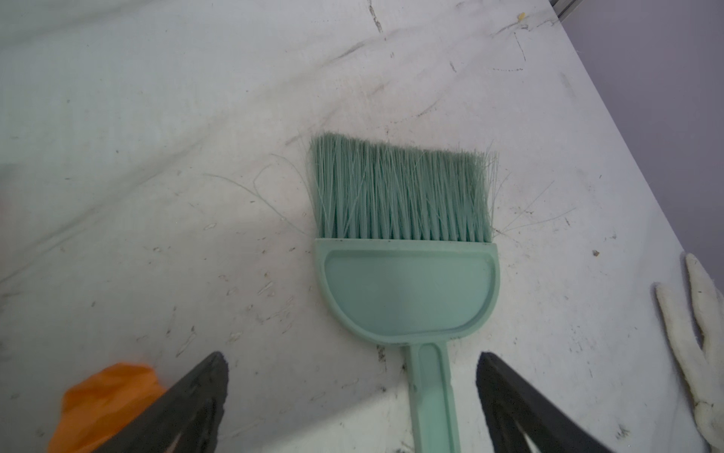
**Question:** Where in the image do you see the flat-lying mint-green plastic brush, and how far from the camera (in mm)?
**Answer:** (x=407, y=290), 152 mm

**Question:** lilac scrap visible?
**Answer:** No.

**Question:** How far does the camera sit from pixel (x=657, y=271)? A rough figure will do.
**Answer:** Approx. 232 mm.

